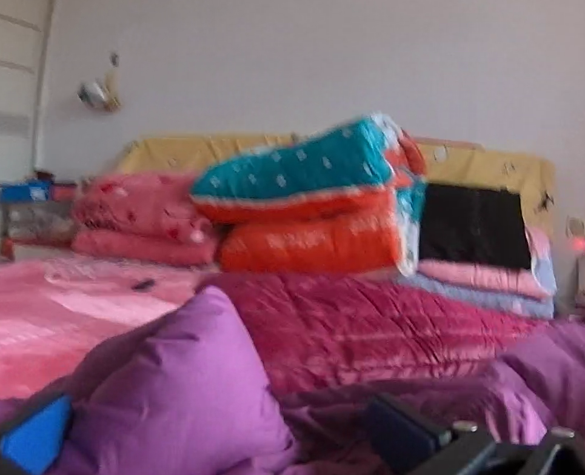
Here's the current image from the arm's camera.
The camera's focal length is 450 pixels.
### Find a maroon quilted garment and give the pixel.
(377,323)

